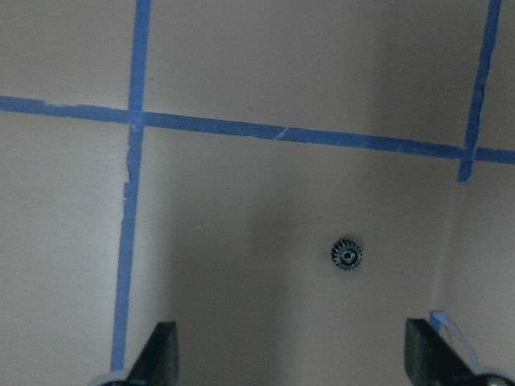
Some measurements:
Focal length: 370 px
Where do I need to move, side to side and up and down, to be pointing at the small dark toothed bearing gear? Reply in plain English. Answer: 2 inches right and 0 inches up in the tool frame.
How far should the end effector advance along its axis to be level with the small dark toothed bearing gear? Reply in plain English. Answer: 4 inches forward.
